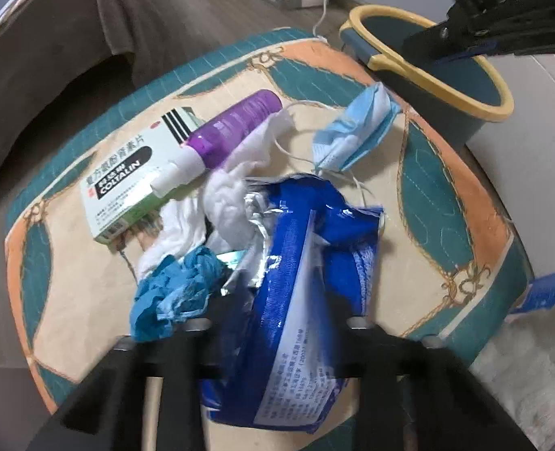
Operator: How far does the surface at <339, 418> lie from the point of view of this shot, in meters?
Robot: 0.129 m.
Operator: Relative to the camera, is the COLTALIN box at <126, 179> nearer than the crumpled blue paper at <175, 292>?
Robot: No.
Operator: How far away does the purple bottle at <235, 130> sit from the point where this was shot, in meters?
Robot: 0.167 m.
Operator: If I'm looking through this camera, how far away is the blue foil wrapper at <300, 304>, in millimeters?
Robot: 108 mm.
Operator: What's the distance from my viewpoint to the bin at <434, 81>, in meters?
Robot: 0.176 m.
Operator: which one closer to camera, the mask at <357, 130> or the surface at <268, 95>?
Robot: The mask at <357, 130>.
